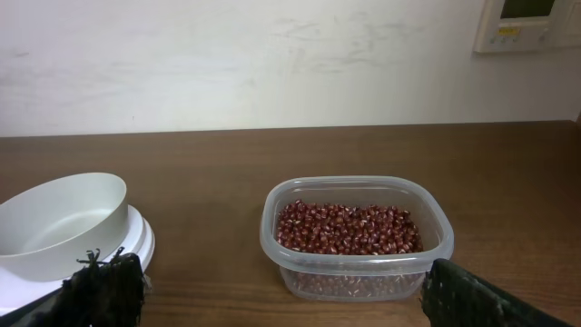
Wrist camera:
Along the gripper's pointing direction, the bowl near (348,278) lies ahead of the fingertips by 4.1 in.
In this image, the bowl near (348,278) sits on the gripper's right.
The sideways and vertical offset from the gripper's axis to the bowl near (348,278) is 1.9 in right and 4.3 in down.
